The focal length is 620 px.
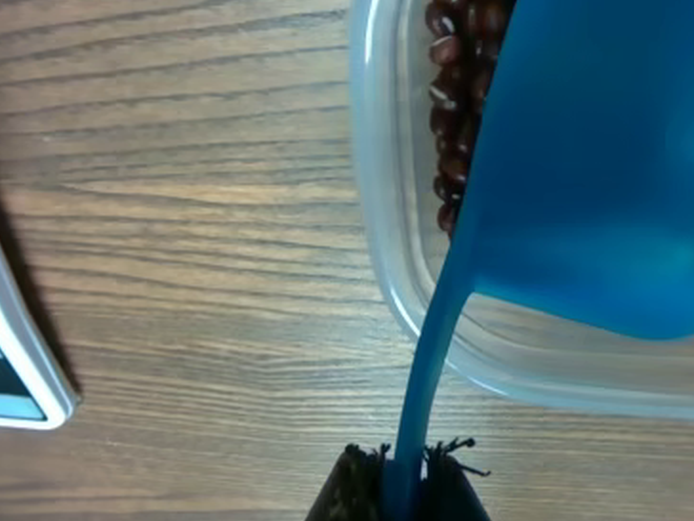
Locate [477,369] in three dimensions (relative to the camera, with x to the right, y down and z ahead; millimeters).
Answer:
(48, 39, 221)

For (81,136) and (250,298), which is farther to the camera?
(250,298)

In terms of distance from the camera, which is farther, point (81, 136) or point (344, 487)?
point (81, 136)

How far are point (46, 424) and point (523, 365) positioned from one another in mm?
201

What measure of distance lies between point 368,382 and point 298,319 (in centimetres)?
3.8

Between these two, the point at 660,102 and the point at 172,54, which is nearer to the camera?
the point at 660,102

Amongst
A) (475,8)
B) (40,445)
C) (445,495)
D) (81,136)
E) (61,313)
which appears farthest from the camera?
(40,445)

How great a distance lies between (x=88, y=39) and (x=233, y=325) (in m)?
0.109

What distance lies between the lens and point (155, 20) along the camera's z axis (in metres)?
0.186

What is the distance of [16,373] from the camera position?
0.256 metres

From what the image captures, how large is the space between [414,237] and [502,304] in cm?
4.0

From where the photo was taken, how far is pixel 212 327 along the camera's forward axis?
0.246 m

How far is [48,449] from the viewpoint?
0.312m

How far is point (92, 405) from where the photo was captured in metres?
0.286

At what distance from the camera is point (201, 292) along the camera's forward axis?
0.780 ft

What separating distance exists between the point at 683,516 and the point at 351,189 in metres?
0.196

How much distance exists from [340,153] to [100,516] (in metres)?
0.249

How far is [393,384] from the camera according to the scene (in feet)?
0.790

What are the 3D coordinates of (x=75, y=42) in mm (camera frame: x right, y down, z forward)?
(-81, -66, 196)

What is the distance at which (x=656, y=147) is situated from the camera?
0.378ft

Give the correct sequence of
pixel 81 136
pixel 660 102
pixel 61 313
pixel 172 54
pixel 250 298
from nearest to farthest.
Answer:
pixel 660 102 < pixel 172 54 < pixel 81 136 < pixel 250 298 < pixel 61 313

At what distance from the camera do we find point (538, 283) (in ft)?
0.413

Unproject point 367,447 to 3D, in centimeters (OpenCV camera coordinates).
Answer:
(0.9, 7.9, 26.3)
